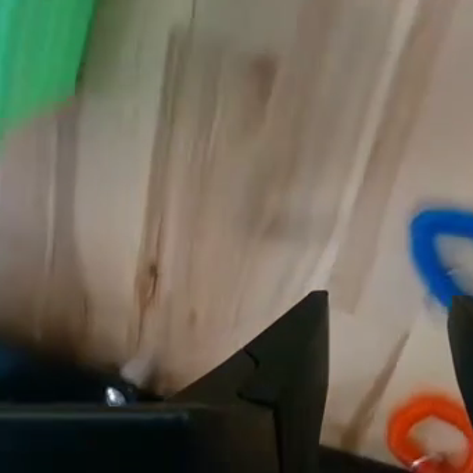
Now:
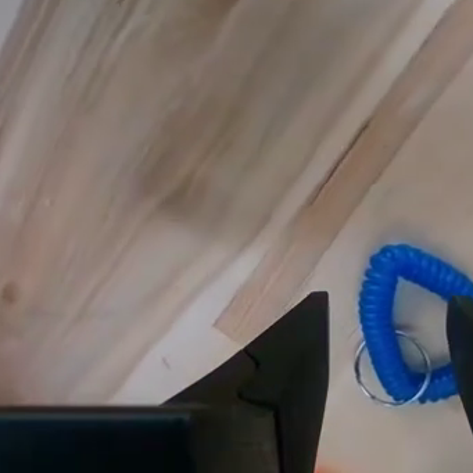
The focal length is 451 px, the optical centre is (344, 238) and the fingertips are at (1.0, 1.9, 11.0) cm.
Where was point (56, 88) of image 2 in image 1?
[184, 181]
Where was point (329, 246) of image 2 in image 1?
[381, 225]
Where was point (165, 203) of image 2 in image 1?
[267, 231]
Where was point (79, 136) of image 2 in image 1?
[205, 206]
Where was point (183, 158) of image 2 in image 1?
[269, 199]
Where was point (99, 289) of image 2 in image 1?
[242, 301]
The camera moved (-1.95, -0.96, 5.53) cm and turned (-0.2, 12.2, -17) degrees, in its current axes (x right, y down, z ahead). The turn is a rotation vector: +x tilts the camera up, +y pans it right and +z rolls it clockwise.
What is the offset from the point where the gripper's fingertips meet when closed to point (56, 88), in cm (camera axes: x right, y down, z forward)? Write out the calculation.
In image 1: (184, 181)
Lens distortion: small, but the point shifts too little to triangulate reliably
Depth by eye: about 12.1 cm
Right of the camera = (x - centre x) * depth / focal length = (56 - 344) * 12.1 / 451 = -7.7 cm
Down from the camera = (y - centre y) * depth / focal length = (88 - 238) * 12.1 / 451 = -4.0 cm
From the fingertips = (right, down, depth) - fingertips = (-7.7, -4.0, 12.1) - (1.0, 1.9, 11.0) = (-8.7, -5.9, 1.1) cm
Between the fingers? no
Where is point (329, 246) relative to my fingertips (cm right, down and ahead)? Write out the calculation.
In image 1: (381, 225)
Lens distortion: small
Corrected for the turn = (381, 225) rotated by (0.2, -12.2, 17) degrees = (288, 221)
Disparity in x = 288 - 329 = -41 px
Pixels from centre = 288 - 344 = -56 px
Depth = (focal length * move right - pixels from centre * move ahead) / disparity = (451 * (-1.95) - (-56) * 5.53) / (-41) = (-879.45 - (-309.68)) / (-41) = -569.77 / (-41) = 13.9 cm
Right of the camera = (x - centre x) * depth / focal length = (329 - 344) * 13.9 / 451 = -0.5 cm
Down from the camera = (y - centre y) * depth / focal length = (246 - 238) * 13.9 / 451 = 0.2 cm
From the fingertips = (right, down, depth) - fingertips = (-0.5, 0.2, 13.9) - (1.0, 1.9, 11.0) = (-1.5, -1.7, 2.9) cm
Between the fingers? no
